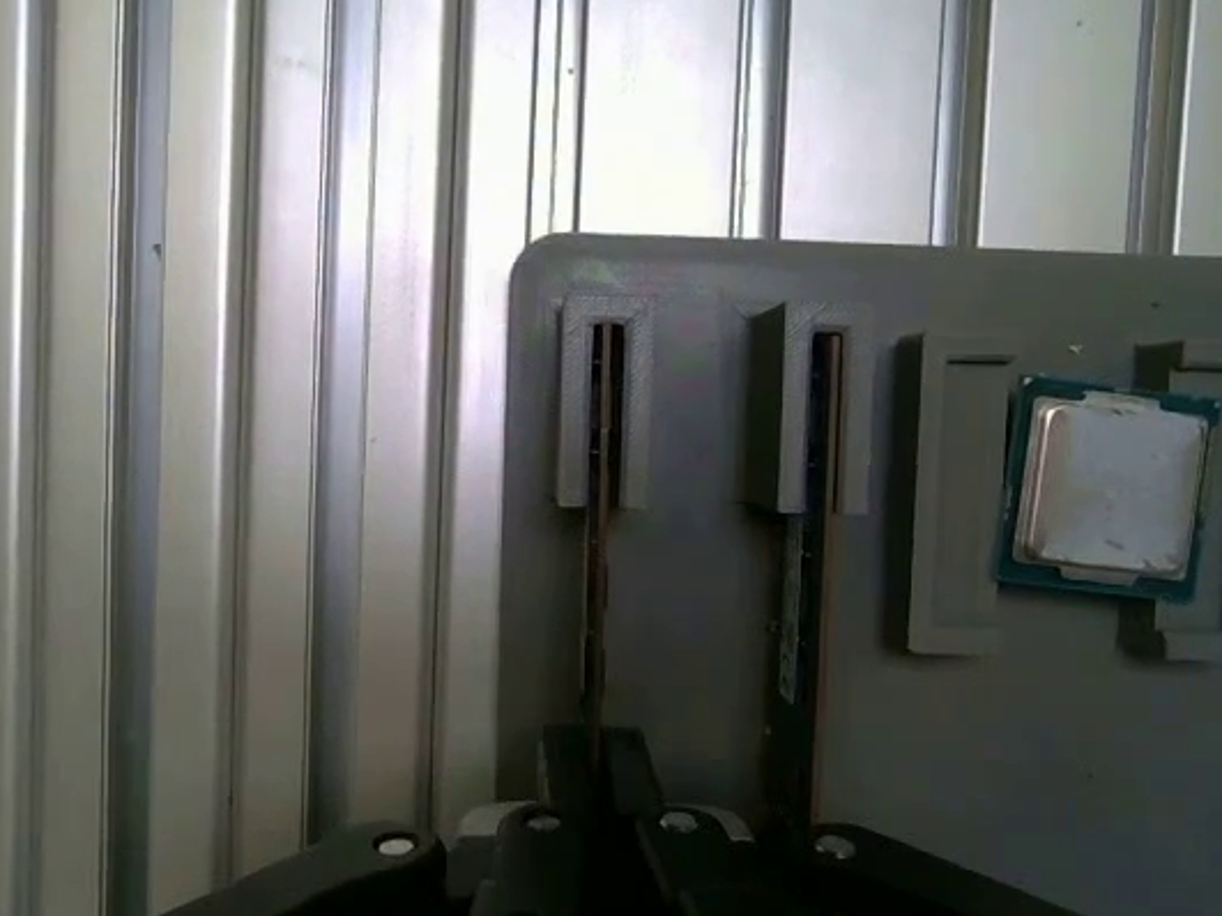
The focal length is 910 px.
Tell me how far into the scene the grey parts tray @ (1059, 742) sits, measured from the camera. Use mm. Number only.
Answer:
174
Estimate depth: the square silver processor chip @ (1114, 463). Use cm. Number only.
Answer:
15.9
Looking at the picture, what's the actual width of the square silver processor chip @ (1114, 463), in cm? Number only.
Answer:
3.2
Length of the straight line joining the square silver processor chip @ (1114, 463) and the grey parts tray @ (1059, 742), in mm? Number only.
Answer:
56
